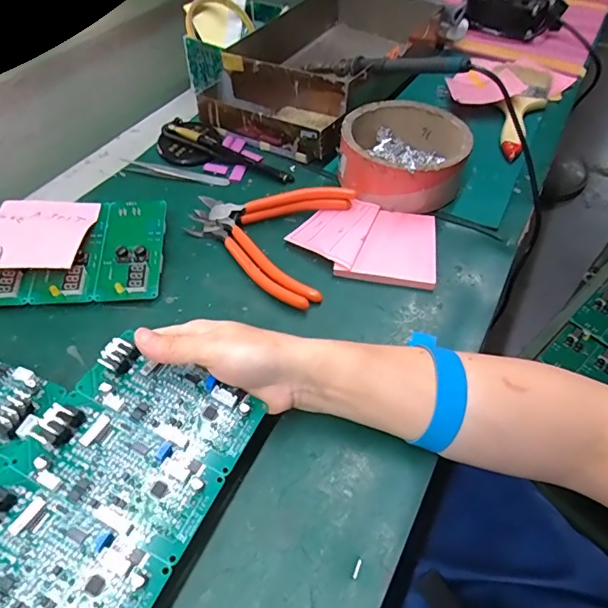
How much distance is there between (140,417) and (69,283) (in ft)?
0.51

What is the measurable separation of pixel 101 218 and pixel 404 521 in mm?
342

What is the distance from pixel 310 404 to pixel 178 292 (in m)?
0.16

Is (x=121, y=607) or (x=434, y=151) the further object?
(x=434, y=151)

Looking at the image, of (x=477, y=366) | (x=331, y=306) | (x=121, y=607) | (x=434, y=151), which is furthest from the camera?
(x=434, y=151)

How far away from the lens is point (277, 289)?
37.7 cm

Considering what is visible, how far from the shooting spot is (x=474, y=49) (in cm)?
64.2

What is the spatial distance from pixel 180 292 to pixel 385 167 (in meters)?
0.21

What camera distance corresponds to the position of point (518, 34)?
2.211 ft

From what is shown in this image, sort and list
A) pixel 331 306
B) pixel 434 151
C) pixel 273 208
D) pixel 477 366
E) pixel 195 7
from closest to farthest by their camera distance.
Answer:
1. pixel 477 366
2. pixel 331 306
3. pixel 273 208
4. pixel 434 151
5. pixel 195 7

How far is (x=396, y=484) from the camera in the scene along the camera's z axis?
28.9 centimetres

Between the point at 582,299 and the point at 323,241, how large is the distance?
1.861 feet

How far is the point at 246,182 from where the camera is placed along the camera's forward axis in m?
0.47

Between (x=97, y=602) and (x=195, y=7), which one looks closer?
(x=97, y=602)

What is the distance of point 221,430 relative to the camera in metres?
0.28

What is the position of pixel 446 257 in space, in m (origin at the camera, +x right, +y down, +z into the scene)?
(0.125, -0.040, 0.407)

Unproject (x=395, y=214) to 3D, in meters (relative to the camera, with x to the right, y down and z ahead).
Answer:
(0.086, -0.084, 0.437)

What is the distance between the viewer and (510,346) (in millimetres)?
1288

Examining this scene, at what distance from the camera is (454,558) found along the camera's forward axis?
0.47 metres

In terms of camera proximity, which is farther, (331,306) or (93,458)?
(331,306)

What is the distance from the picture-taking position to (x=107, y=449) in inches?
10.23

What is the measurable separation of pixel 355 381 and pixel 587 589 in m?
0.31

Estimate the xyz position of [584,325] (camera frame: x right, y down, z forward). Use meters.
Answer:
(0.442, 0.034, 0.732)
